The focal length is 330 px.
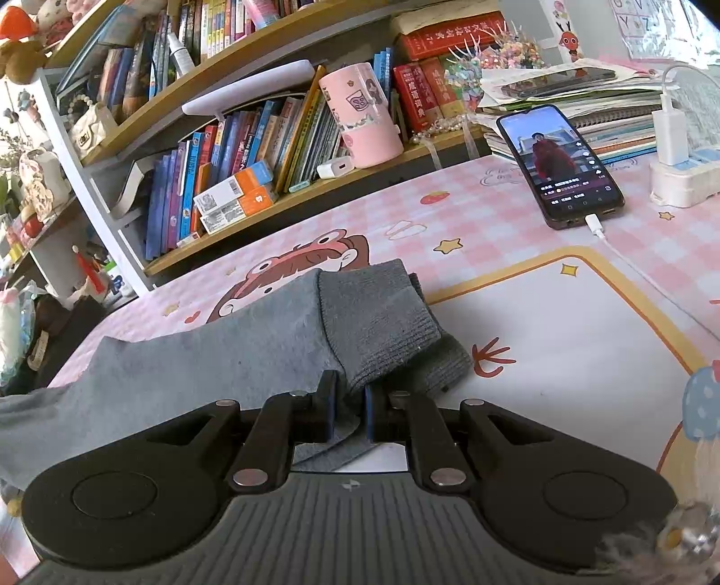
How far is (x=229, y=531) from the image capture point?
42mm

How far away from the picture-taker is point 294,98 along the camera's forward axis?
1.709 ft

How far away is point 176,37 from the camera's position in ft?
1.379

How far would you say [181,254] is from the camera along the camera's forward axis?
60.3cm

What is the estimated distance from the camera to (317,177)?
1.891ft

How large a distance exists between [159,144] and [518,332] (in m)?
0.778

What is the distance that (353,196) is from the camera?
0.544m

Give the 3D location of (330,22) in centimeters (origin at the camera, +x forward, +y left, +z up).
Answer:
(43.7, 3.2, 48.3)

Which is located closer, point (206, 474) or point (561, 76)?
point (206, 474)

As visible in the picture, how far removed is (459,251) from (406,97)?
0.386 metres

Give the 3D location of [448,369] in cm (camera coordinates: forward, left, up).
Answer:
(14.0, -4.3, -3.0)

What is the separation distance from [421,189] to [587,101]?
0.252 metres

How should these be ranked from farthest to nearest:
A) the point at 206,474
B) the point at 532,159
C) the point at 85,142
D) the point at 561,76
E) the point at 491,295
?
the point at 85,142 → the point at 561,76 → the point at 532,159 → the point at 491,295 → the point at 206,474

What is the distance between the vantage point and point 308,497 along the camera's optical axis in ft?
0.169

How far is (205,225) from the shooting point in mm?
577

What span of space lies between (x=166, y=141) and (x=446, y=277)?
2.271 feet

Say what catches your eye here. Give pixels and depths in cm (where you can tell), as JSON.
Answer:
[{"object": "pink table", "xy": [495, 211], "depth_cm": 29.4}, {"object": "vinyl table cover", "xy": [471, 216], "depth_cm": 30.3}, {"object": "soft knitted sock", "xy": [252, 346]}]

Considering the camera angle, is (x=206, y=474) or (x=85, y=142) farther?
(x=85, y=142)
